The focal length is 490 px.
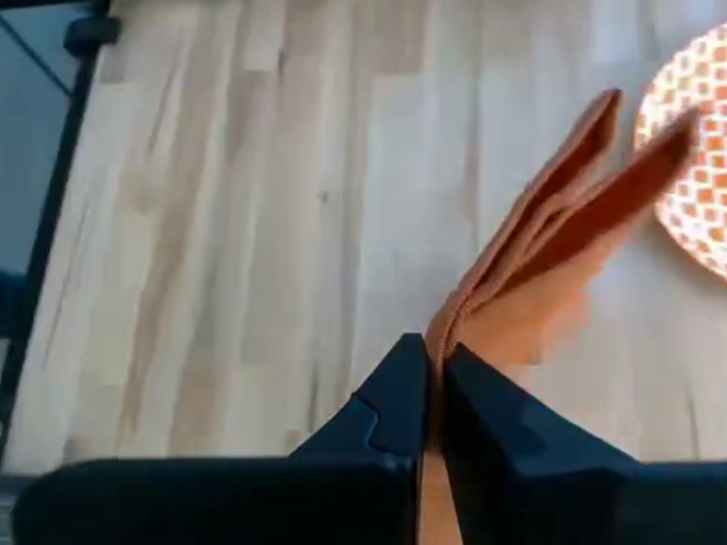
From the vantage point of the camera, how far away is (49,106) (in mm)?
482

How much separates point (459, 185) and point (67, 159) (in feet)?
1.171

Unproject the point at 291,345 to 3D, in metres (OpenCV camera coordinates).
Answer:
(-0.052, 0.054, 0.363)

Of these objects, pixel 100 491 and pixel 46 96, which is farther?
pixel 46 96

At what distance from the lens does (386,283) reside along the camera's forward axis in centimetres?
36.0

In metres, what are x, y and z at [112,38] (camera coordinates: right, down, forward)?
(-0.243, -0.227, 0.484)

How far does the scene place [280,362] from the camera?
0.362m

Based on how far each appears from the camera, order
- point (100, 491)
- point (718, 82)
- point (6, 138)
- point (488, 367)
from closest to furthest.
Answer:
point (100, 491) → point (488, 367) → point (718, 82) → point (6, 138)

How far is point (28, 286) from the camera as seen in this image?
0.429 metres

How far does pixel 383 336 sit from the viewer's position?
350mm

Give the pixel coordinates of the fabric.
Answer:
(567, 227)

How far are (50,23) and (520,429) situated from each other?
628 millimetres

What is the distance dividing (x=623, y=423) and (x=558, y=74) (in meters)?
0.261

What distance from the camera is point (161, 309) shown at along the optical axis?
1.296 feet

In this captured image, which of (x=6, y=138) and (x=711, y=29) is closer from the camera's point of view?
(x=711, y=29)

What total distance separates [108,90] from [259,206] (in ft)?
0.686

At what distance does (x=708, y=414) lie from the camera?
0.961ft

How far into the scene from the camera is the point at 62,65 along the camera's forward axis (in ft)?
1.617
